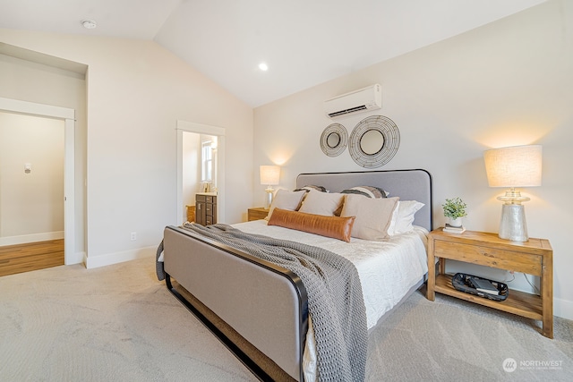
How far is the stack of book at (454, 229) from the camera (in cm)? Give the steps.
Endpoints: (443, 227), (465, 230)
Actual size ≈ 20.4 cm
Apparent size = sqrt((465 - 443)^2 + (230 - 227)^2) = 22 px
Focal length ≈ 240 px
Distance from the camera = focal length * actual size / apparent size = 240 * 20.4 / 22 = 222.5 cm
